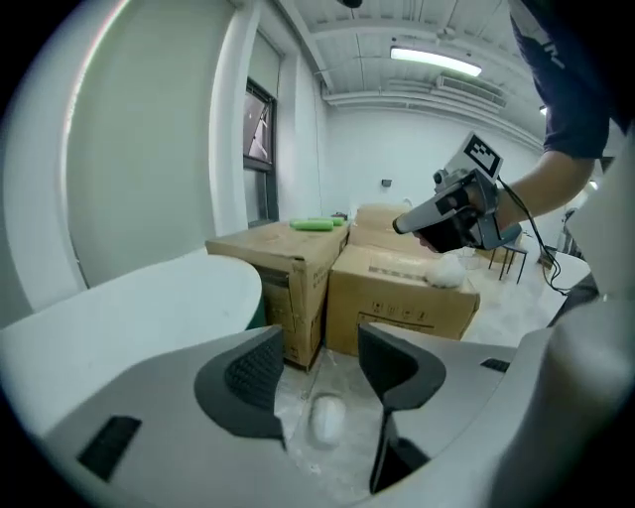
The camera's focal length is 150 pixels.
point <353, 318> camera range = 53.4 centimetres.
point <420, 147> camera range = 207.2 centimetres.
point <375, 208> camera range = 81.6 centimetres.
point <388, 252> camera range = 67.4 centimetres.
